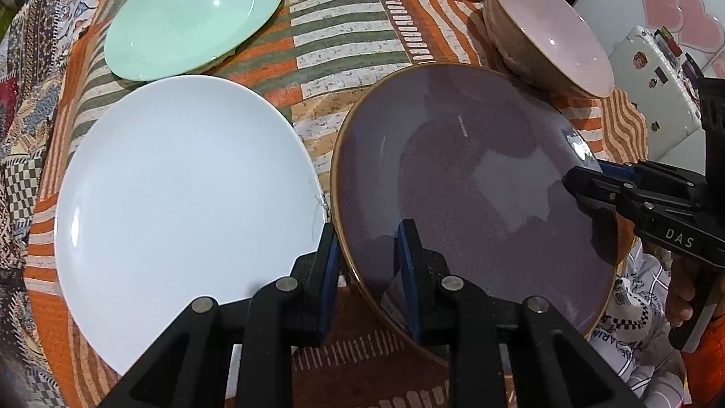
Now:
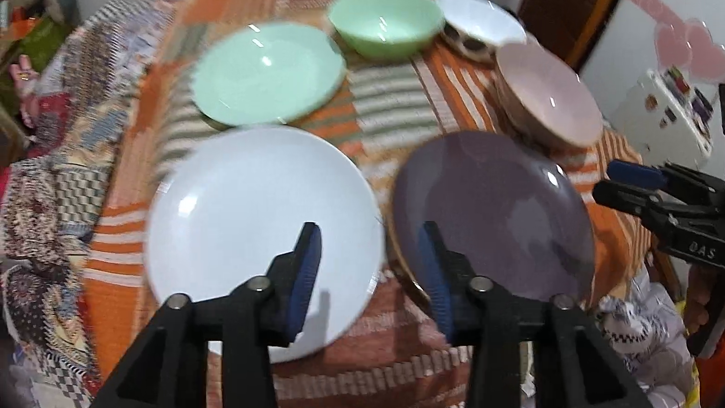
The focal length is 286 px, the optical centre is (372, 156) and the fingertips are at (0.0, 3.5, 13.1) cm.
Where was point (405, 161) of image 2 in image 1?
[360, 107]
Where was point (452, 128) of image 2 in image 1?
[426, 61]
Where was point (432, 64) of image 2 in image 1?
out of view
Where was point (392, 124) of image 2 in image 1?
[343, 58]
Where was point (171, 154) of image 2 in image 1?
[81, 128]
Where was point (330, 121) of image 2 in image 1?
[259, 61]
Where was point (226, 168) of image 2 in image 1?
[127, 138]
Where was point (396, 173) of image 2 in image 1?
[346, 126]
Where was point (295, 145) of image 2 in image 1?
[208, 98]
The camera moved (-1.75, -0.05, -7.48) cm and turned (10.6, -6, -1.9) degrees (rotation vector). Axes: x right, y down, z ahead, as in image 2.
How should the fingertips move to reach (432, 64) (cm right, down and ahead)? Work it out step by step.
Match in image 1: out of view, so can't triangulate
Depth by eye: about 33.1 cm
Right of the camera: about 7.3 cm
Down from the camera: about -11.3 cm
Offset = (right, down, depth) - fingertips = (7.3, -11.3, 33.1) - (0.0, 3.5, 13.1) = (7.3, -14.8, 20.0) cm
Would the fingertips close on that exact spot? no
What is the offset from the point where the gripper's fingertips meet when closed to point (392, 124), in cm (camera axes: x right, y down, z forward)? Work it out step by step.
Match in image 1: (343, 58)
Lens distortion: too large to triangulate
Depth by eye: about 26.9 cm
Right of the camera = (x - centre x) * depth / focal length = (392 - 372) * 26.9 / 286 = 1.9 cm
Down from the camera = (y - centre y) * depth / focal length = (124 - 156) * 26.9 / 286 = -3.0 cm
Offset = (right, down, depth) - fingertips = (1.9, -3.0, 26.9) - (0.0, 3.5, 13.1) = (1.9, -6.5, 13.8) cm
Would the fingertips close on that exact spot? no
